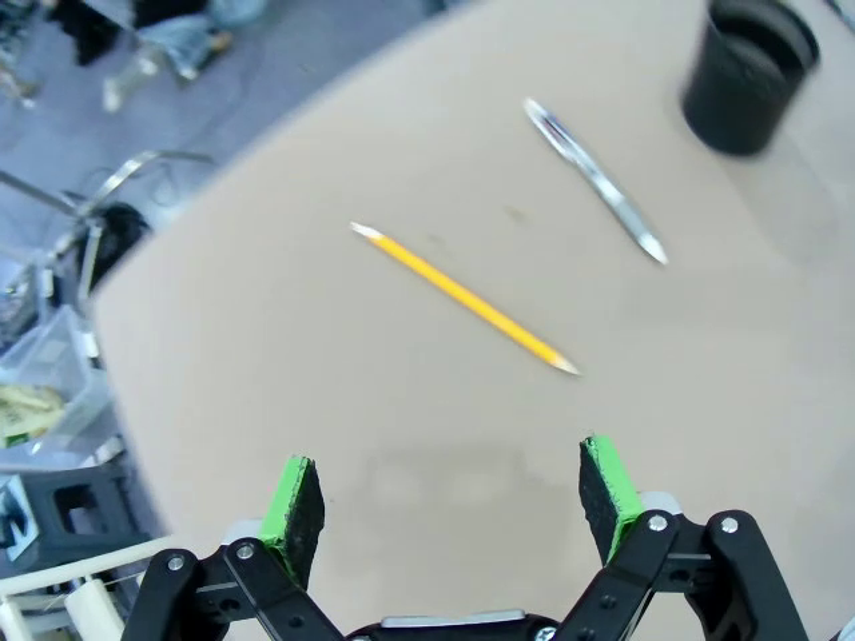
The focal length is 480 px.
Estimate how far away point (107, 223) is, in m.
1.55
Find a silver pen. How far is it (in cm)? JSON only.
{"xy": [596, 180], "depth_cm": 30.4}
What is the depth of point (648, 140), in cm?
30.6
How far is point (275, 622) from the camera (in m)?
0.07
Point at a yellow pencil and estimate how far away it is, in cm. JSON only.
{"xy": [465, 298], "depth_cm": 31.5}
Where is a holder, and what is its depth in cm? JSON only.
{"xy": [748, 74], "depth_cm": 20.9}
